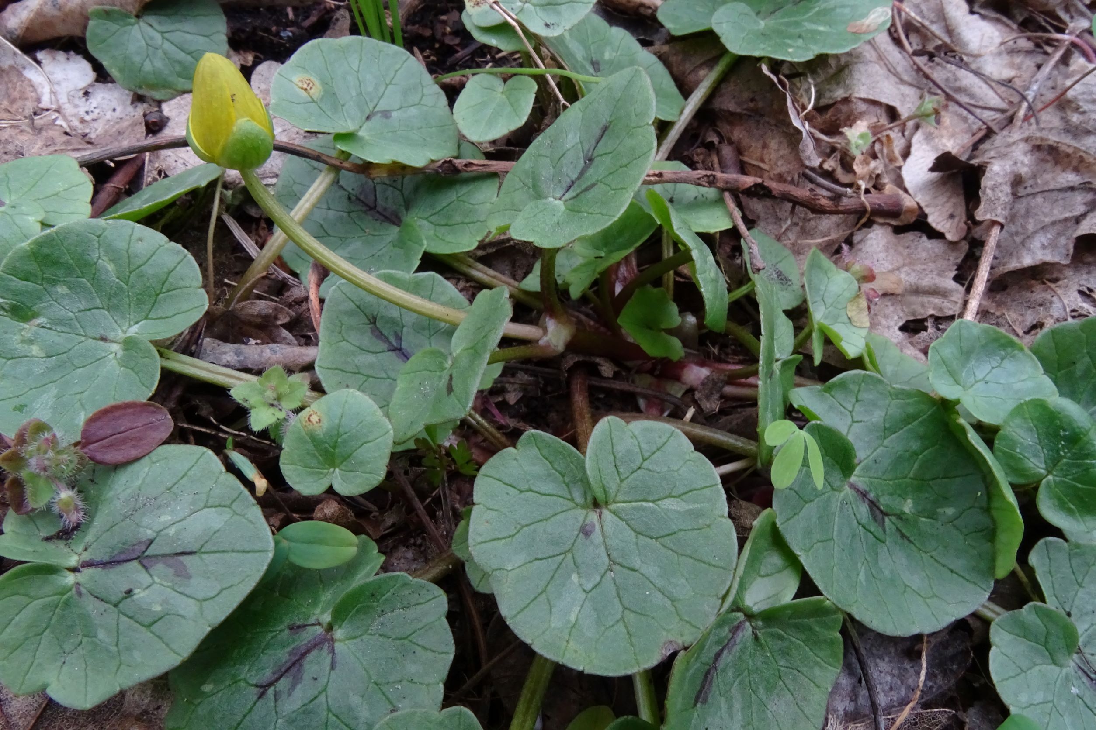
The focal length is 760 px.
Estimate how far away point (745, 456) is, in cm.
12.5
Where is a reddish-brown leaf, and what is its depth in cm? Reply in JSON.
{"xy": [125, 431], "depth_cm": 10.5}
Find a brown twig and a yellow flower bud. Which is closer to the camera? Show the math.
Brown twig: pixel (651, 176), depth ≈ 12.9 cm
Yellow flower bud: pixel (227, 117), depth ≈ 10.8 cm
Compare the depths: 10.8 < 12.9
Answer: yellow flower bud
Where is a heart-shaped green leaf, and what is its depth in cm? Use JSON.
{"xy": [605, 544], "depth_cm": 9.8}
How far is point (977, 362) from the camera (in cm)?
11.7
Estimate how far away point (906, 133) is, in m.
0.16
